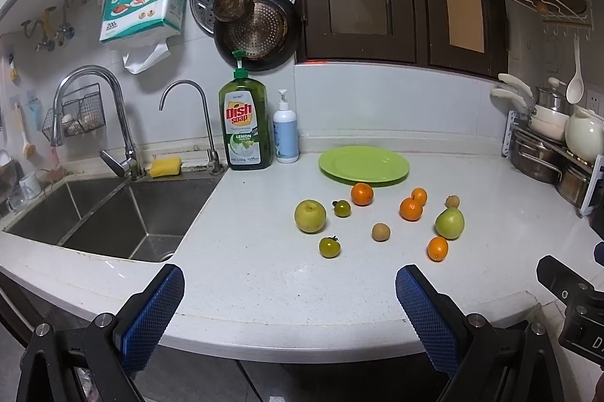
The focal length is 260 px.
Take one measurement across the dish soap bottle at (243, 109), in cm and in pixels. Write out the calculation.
Physical span ≈ 10.6 cm
Edges: (221, 112), (266, 107)
Span in pixels = √((266 - 221)² + (112 - 107)²) = 45 px
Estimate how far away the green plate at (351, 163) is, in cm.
62.9
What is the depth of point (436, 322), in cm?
6.9
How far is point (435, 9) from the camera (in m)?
0.54
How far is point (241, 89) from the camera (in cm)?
53.8
